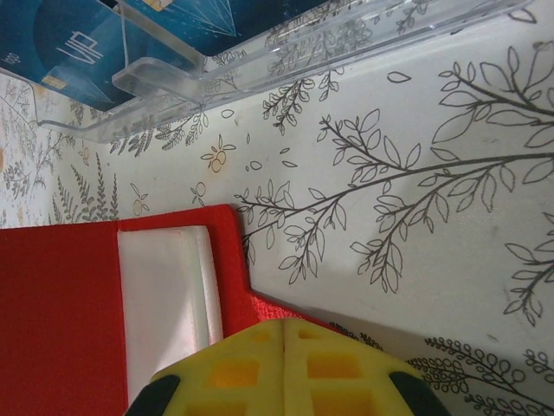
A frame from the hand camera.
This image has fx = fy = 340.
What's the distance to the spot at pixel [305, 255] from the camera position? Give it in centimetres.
9.8
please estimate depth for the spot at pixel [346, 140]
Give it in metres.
0.088
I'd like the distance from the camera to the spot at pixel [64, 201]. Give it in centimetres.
23.6
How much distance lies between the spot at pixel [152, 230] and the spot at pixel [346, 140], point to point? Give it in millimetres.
89
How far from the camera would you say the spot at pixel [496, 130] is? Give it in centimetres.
6.6
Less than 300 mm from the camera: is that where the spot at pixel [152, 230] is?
yes
